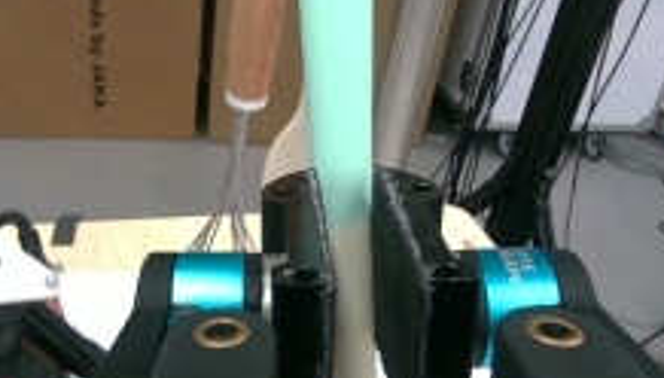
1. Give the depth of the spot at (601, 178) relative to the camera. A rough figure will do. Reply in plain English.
Somewhere near 8 ft.
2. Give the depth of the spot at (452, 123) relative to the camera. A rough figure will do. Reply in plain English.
Somewhere near 8 ft.
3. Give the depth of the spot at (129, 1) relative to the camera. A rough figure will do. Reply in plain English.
Somewhere near 6 ft.
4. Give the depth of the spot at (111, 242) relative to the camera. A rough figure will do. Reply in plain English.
Somewhere near 2 ft.
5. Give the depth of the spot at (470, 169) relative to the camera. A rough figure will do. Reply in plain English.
Somewhere near 7 ft.
